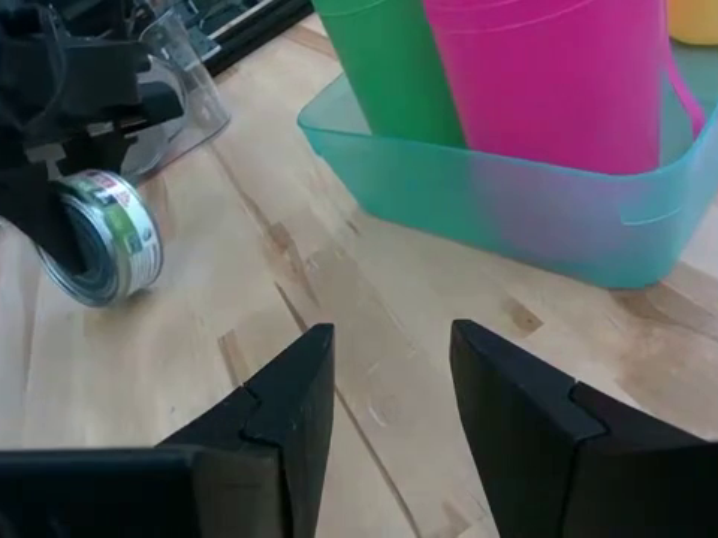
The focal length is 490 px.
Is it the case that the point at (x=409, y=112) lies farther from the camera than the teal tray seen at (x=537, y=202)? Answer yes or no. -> yes
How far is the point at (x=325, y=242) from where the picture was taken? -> 29.2cm
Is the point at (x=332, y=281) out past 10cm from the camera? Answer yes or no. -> yes
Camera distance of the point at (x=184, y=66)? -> 43.8cm
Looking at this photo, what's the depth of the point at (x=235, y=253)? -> 32.2cm
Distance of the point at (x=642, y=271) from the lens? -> 18.4cm
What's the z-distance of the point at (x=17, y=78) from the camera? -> 23.7cm
